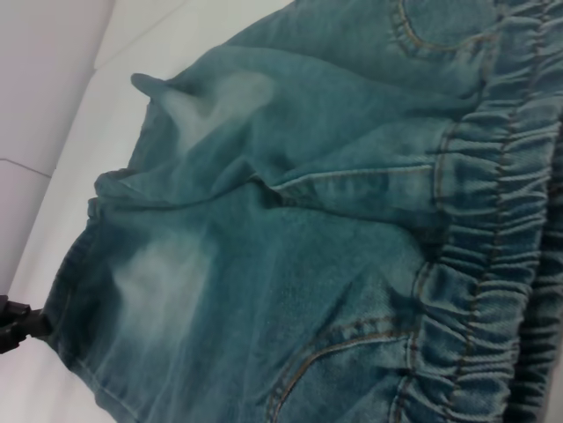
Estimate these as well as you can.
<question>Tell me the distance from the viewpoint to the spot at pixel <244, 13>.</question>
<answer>Somewhere near 51.3 centimetres.</answer>
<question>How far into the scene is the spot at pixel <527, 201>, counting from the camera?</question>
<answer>Its depth is about 20.7 centimetres.</answer>
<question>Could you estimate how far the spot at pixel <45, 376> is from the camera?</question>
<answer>It's about 57.8 centimetres away.</answer>
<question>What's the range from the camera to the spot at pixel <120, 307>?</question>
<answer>Looks like 48.0 centimetres.</answer>
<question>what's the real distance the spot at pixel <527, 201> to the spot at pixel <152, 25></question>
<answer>Roughly 65.4 centimetres.</answer>
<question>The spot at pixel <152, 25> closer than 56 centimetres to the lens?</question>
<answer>no</answer>
